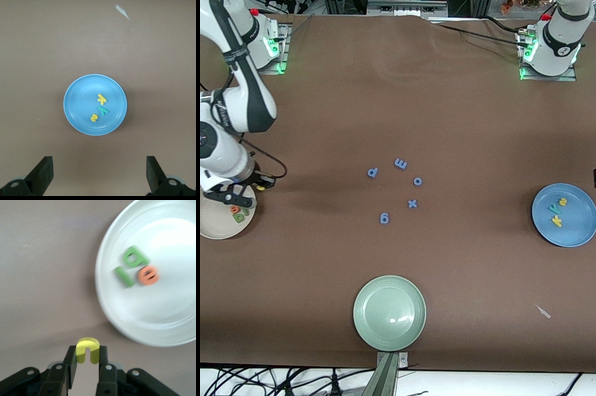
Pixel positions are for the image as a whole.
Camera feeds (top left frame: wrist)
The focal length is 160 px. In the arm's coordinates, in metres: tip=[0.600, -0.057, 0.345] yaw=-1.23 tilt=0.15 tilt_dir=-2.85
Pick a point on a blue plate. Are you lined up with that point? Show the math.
Blue plate: pixel (81, 106)
Going straight down, the gripper lands at: (107, 93)
Error right in the picture ≈ -0.087 m
Error up in the picture ≈ -0.043 m
Picture right, in the arm's axes = (cos(yaw), sin(yaw)) = (cos(-1.23), sin(-1.23)) = (0.334, -0.942)
Picture up, in the arm's axes = (-sin(yaw), cos(yaw)) = (0.942, 0.334)
Move = error right × picture right + error up × picture up = -0.087 × (0.334, -0.942) + (-0.043) × (0.942, 0.334) = (-0.070, 0.068) m
New position = tip + move = (0.600, -0.057) + (-0.070, 0.068) = (0.530, 0.011) m
Distance to move = √((-0.070)² + 0.068²) = 0.098 m
Lined up (within 0.02 m)? 0.098 ≥ 0.02, so no
